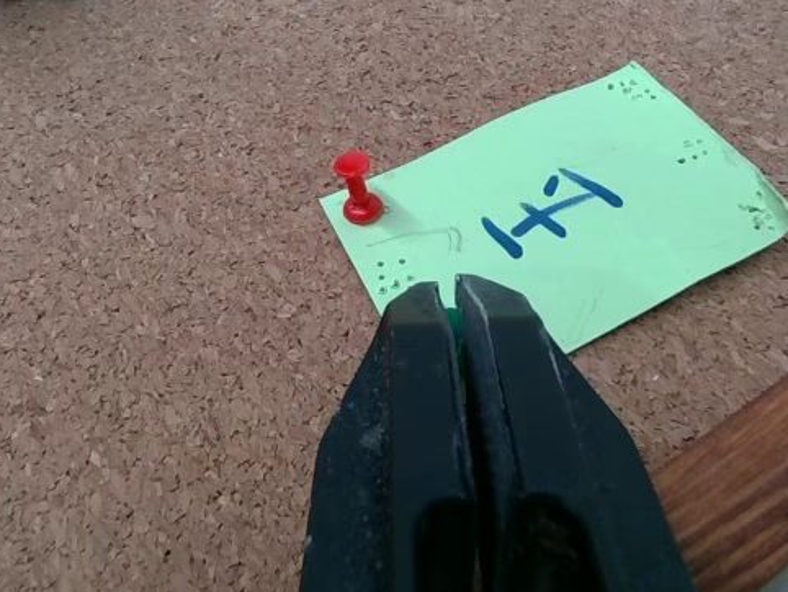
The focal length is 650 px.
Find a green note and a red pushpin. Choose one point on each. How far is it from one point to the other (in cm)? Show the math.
Green note: at (568, 226), depth ≈ 12.1 cm
Red pushpin: at (357, 188), depth ≈ 12.0 cm
Gap in the image plane ≈ 4.0 cm
Depth gap = 12.1 - 12.0 = 0.1 cm
Straight-line distance = √(gap in the image plane² + depth gap²) = √(4.0² + 0.1²) = 4.0 cm
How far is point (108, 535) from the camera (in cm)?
9.3
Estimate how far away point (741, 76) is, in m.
0.144
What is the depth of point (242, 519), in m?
0.094
